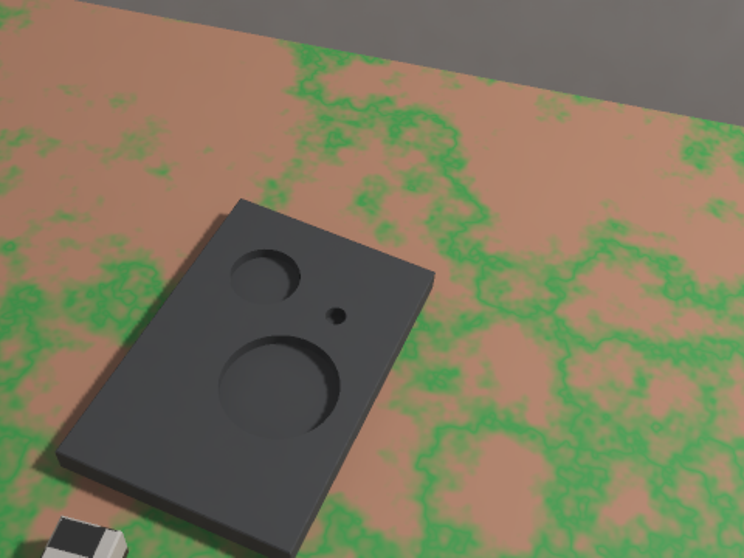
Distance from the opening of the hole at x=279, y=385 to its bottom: 0.6 centimeters
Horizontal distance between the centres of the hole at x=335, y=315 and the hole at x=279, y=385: 3.7 centimeters
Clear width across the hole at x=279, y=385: 4.4 centimeters
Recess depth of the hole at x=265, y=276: 0.5 centimeters
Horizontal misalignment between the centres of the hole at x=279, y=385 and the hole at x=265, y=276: 5.0 centimeters
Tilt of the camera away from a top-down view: 38 degrees
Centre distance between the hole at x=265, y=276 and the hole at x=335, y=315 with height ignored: 3.3 centimeters
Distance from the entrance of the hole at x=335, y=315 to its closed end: 0.6 centimeters
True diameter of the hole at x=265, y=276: 2.7 centimeters
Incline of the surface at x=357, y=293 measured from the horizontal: 0 degrees
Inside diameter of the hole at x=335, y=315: 0.8 centimeters
